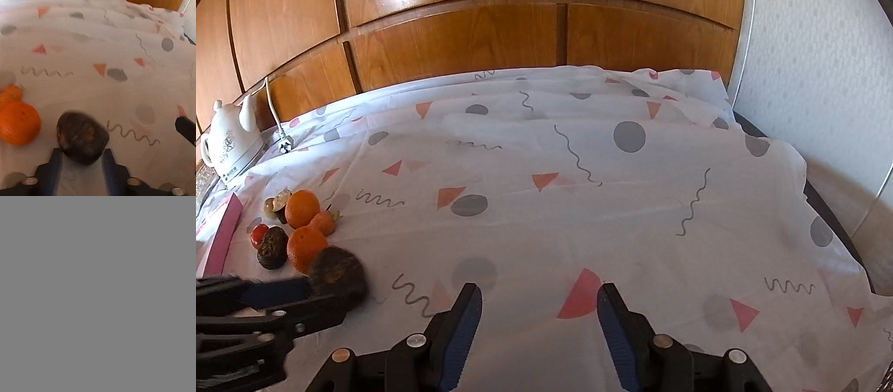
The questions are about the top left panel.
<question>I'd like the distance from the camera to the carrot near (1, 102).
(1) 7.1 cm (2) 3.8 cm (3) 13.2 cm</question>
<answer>3</answer>
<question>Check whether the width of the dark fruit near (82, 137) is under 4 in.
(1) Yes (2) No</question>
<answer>1</answer>
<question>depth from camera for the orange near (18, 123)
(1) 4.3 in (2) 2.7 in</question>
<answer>1</answer>
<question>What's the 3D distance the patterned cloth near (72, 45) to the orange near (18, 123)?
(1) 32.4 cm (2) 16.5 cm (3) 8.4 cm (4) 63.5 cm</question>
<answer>2</answer>
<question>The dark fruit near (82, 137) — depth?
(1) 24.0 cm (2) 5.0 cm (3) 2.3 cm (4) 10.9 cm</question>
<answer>4</answer>
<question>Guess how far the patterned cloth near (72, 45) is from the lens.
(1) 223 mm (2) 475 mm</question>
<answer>1</answer>
